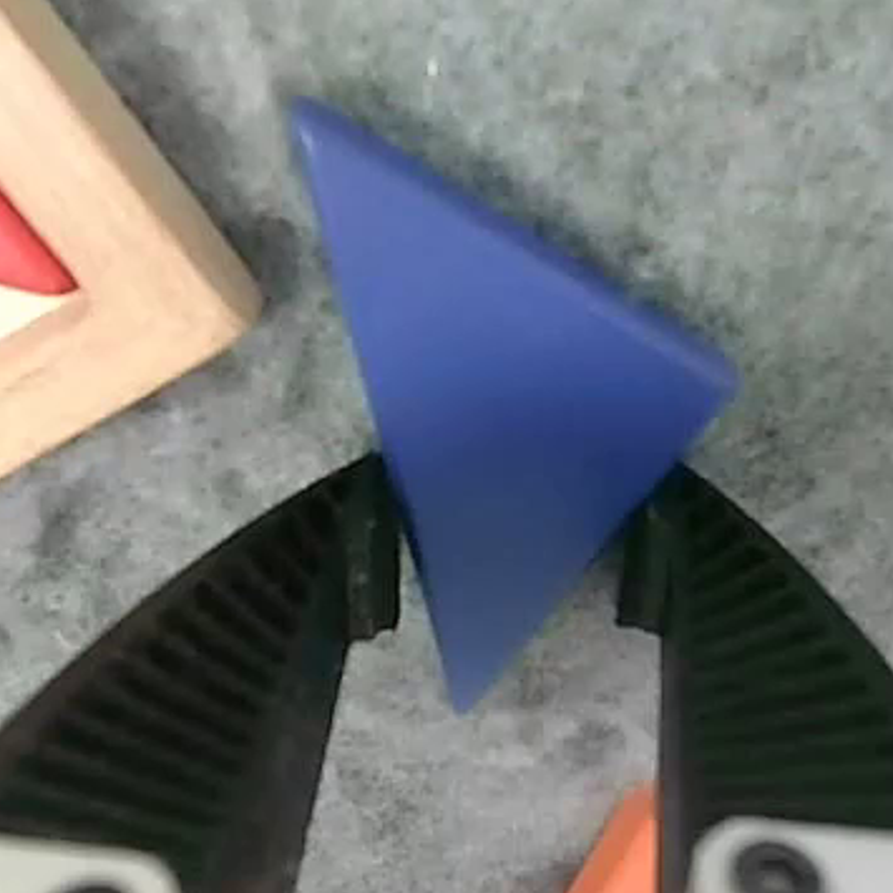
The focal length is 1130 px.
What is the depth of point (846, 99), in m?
0.103
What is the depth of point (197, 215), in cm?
10.4
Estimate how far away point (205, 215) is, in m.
0.106
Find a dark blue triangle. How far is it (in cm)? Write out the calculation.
Location: (501, 371)
Opposite edges: (373, 407), (673, 322)
Size in pixels = √((673 − 373)² + (407 − 322)²) = 312 px
Physical size ≈ 2.8 cm
Distance from the camera = focal length × physical size ÷ size in pixels = 1130 × 2.8 ÷ 312 = 10.1 cm
